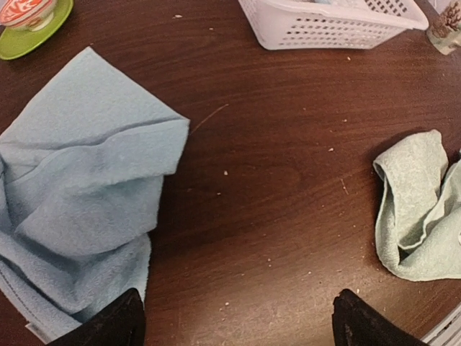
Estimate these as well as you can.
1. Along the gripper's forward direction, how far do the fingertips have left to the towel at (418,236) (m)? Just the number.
0.120
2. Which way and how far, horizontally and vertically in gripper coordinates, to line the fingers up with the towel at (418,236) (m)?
right: 0.215, then down: 0.068
